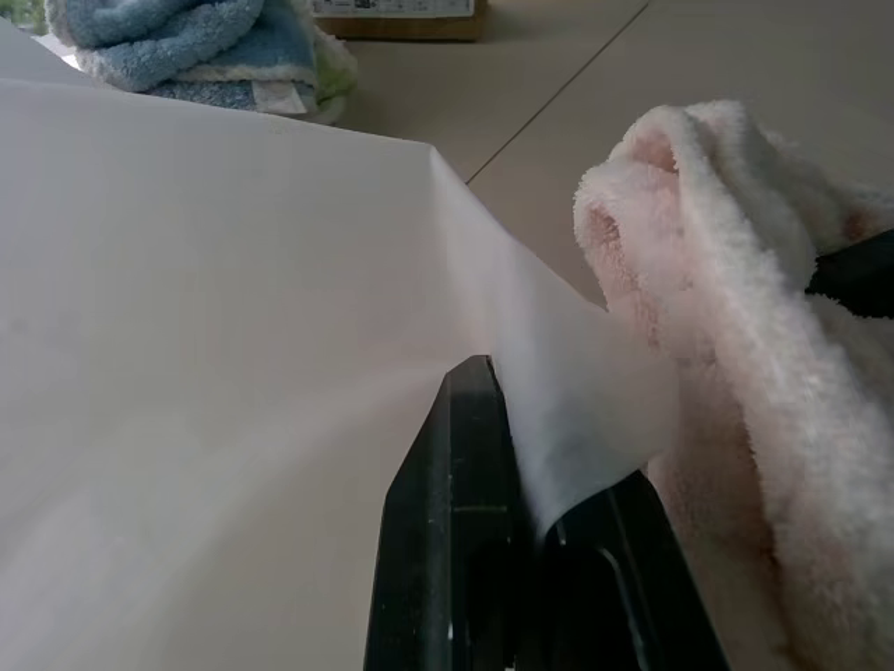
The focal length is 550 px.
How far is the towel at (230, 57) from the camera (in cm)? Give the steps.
Real size ≈ 17.4 cm
Endpoints: (77, 57), (349, 57)
Size in the image = 349 - 77 = 272 px
Depth = focal length · real size / size in the image = 550 · 17.4 / 272 = 35.2 cm
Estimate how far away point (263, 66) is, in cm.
33.4
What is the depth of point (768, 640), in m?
0.071
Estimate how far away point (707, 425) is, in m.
0.082
